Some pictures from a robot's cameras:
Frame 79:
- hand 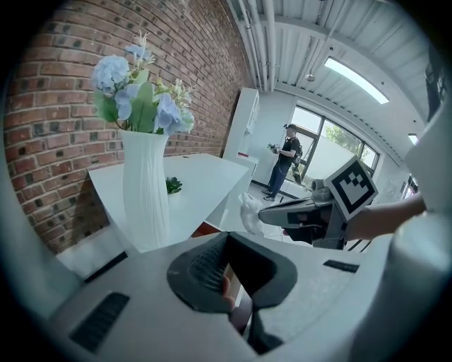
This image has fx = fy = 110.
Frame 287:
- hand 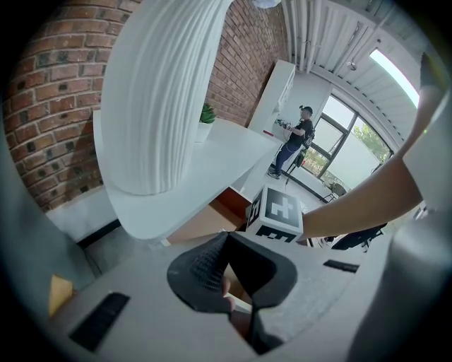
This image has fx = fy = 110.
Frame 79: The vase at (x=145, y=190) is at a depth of 5.7 inches.
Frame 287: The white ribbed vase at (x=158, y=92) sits 1.8 inches from the camera.
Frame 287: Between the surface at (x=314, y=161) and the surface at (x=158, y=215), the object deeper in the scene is the surface at (x=314, y=161).
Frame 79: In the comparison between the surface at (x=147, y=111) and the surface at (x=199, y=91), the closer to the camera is the surface at (x=147, y=111).
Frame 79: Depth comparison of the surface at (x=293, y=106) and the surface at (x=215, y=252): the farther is the surface at (x=293, y=106).
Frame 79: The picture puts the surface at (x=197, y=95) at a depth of 32.2 inches.
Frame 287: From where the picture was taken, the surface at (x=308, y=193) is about 97.5 inches away.
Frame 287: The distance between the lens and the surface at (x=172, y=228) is 2.9 inches.
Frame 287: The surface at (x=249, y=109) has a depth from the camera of 55.3 inches.
